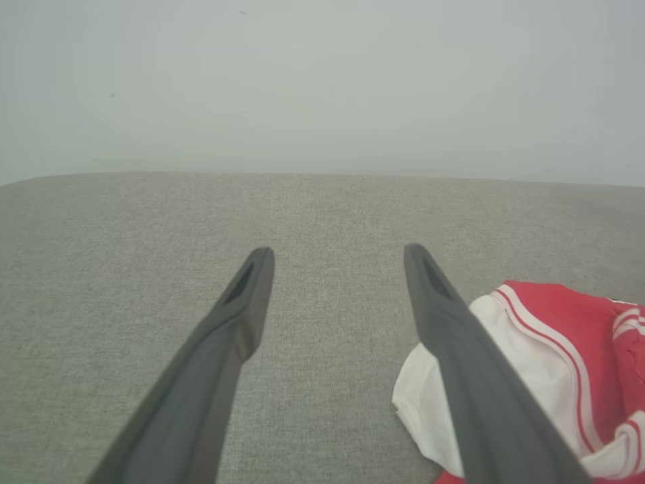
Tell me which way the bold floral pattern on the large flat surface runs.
The large flat surface has no floral pattern; it is plain.
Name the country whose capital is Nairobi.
Kenya
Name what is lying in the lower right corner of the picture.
A crumpled piece of clothing or cloth
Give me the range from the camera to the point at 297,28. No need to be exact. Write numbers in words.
forty-six centimetres
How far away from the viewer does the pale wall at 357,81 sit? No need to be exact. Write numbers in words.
fifty centimetres
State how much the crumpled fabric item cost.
Can't tell from the photo
